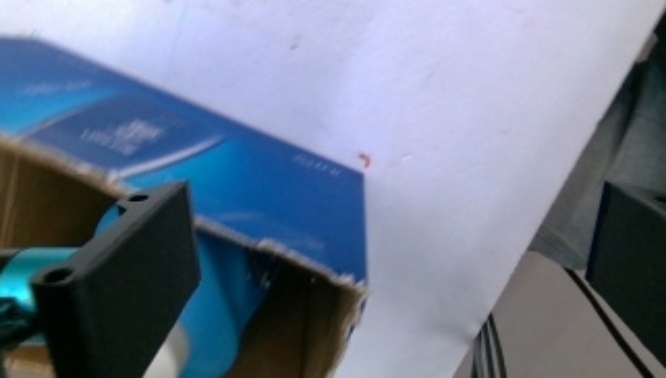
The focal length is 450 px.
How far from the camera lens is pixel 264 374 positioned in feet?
0.794

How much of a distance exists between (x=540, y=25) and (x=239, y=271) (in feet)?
0.828

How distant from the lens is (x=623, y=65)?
0.304 metres

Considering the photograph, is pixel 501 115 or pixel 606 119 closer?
pixel 501 115

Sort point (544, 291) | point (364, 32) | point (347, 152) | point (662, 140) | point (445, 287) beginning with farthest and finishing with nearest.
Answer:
point (544, 291) → point (662, 140) → point (445, 287) → point (347, 152) → point (364, 32)

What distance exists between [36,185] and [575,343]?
1.240 meters

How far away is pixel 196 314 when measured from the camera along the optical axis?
182 mm

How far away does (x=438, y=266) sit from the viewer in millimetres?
354

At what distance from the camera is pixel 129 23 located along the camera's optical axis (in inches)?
12.12

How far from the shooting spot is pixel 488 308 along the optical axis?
365 mm

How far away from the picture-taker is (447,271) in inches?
13.99

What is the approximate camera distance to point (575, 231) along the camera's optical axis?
1.392ft

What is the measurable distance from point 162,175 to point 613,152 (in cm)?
40.1

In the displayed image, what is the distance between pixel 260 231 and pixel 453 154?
7.51 inches

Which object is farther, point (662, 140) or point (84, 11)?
point (662, 140)

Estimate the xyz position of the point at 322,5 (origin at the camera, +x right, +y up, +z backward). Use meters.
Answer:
(-0.007, 0.122, -0.299)

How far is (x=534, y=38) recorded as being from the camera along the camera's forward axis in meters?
0.301

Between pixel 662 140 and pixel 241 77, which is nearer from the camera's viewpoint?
pixel 241 77

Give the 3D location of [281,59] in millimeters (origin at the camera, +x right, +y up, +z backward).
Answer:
(-35, 89, -311)

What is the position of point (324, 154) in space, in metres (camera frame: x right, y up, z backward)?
(-0.006, 0.025, -0.330)

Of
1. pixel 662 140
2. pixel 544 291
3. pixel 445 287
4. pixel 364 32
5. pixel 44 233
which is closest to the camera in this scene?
pixel 44 233

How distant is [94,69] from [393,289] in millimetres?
265

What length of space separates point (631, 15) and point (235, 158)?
278 millimetres
